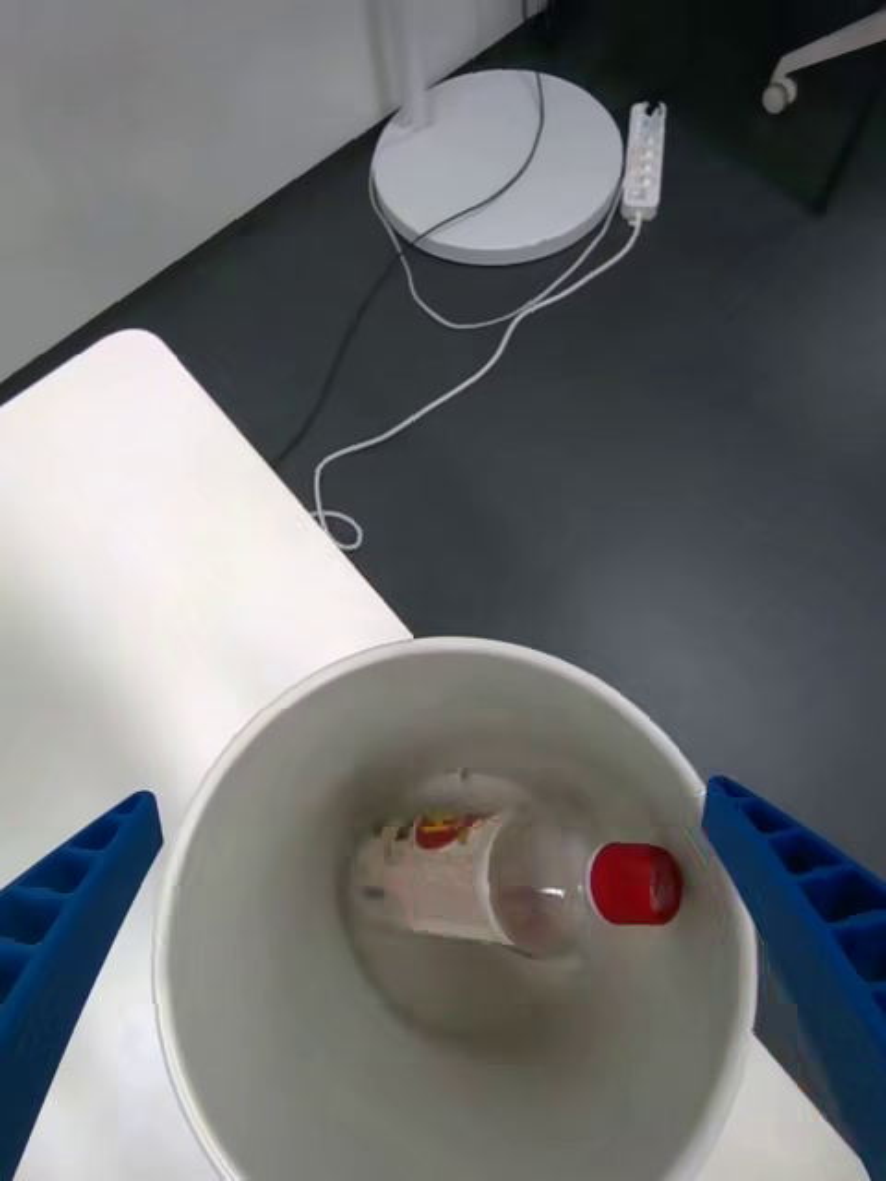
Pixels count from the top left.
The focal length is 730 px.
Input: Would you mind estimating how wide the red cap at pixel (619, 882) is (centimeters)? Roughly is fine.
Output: approximately 4 cm
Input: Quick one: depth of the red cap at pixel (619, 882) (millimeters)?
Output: approximately 293 mm
